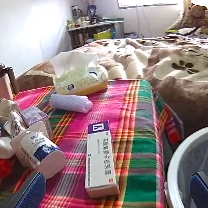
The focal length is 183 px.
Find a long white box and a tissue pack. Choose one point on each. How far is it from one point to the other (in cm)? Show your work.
Long white box: at (101, 159), depth ~ 22.9 cm
Tissue pack: at (80, 77), depth ~ 44.5 cm
Difference across the image ~ 17.7 cm
Depth difference = 44.5 - 22.9 = 21.6 cm
Distance = sqrt(difference across the image**2 + depth difference**2) = sqrt(17.7**2 + 21.6**2) = 27.9 cm
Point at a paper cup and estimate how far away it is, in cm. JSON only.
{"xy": [39, 150], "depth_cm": 22.3}
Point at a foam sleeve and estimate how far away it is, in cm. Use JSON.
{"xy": [69, 102], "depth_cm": 37.8}
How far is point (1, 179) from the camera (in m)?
0.241
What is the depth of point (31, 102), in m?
0.490
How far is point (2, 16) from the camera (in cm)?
125.2
